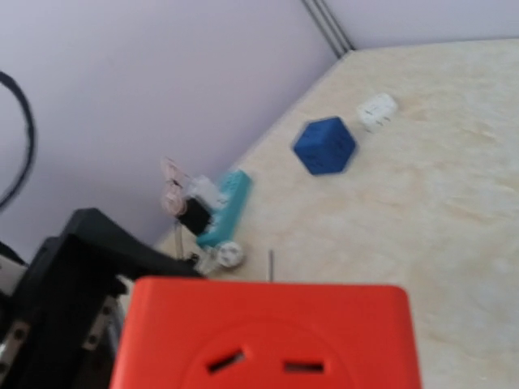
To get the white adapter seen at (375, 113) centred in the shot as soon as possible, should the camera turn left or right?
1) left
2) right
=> 2
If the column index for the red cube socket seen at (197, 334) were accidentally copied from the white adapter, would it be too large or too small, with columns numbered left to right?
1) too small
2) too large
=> 2
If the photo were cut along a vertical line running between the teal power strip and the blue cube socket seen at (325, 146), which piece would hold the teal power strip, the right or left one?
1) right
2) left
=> 2
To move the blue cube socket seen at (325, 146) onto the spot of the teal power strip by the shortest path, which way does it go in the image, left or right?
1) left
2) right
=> 1
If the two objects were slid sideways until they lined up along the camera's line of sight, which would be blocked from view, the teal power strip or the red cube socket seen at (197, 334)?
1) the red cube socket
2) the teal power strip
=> 2
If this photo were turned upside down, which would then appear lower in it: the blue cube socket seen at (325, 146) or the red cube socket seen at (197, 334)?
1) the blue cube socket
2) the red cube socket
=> 1
